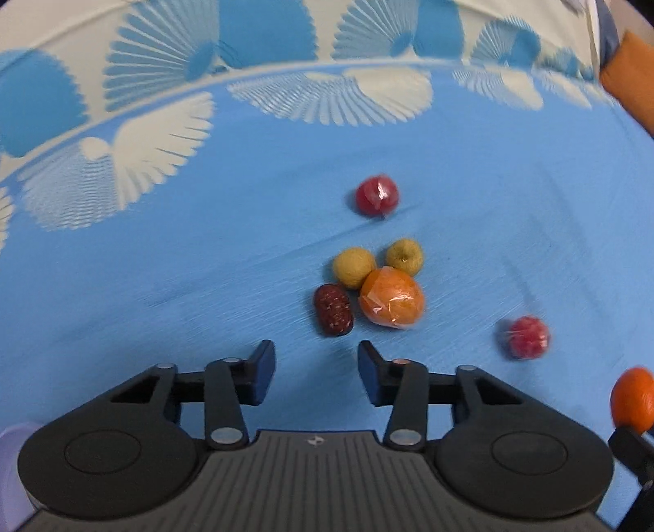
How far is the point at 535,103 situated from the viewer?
1.210 feet

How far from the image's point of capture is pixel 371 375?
10.7 centimetres

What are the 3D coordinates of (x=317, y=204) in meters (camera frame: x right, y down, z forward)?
(0.000, -0.054, 0.237)

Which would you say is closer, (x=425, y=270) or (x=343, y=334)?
(x=343, y=334)

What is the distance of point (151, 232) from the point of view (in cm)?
22.3

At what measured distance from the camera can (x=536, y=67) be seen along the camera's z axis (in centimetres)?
47.5

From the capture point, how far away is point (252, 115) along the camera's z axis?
0.973 ft

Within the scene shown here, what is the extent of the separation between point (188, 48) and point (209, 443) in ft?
1.269

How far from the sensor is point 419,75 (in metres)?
0.363

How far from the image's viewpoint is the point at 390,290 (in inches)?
6.77

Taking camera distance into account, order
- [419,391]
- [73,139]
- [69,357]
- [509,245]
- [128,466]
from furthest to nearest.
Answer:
1. [73,139]
2. [509,245]
3. [69,357]
4. [419,391]
5. [128,466]

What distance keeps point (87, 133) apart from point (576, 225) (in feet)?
1.885

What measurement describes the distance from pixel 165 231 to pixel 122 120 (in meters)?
0.198

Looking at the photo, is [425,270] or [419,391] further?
[425,270]

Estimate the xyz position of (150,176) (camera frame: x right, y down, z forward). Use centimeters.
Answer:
(-16.4, -9.5, 25.4)

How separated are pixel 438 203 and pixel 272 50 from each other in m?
0.287

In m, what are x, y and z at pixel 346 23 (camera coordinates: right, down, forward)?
(0.039, -0.346, 0.315)

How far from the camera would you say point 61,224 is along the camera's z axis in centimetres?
22.7

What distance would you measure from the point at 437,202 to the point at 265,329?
172 mm

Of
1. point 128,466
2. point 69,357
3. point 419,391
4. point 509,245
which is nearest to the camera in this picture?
point 128,466

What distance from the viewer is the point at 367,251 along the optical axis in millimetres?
194

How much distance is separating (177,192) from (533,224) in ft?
1.080

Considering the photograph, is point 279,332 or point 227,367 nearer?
point 227,367
